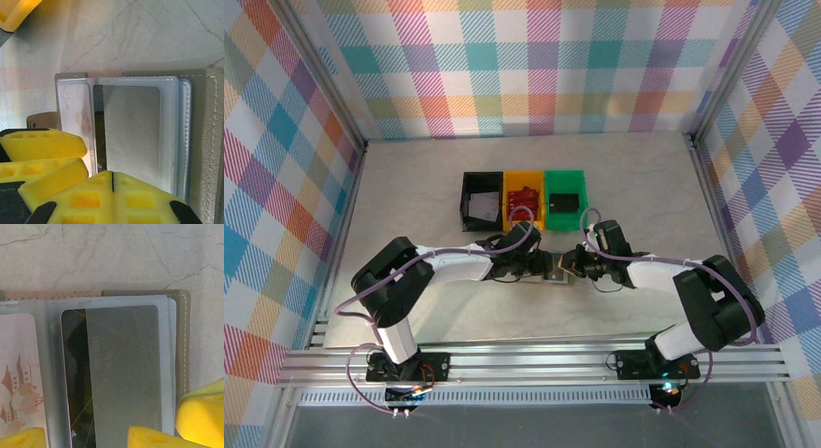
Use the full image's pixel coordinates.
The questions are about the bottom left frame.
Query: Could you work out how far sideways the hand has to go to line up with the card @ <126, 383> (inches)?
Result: 0.8 in to the right
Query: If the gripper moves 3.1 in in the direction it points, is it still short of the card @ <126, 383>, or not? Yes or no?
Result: no
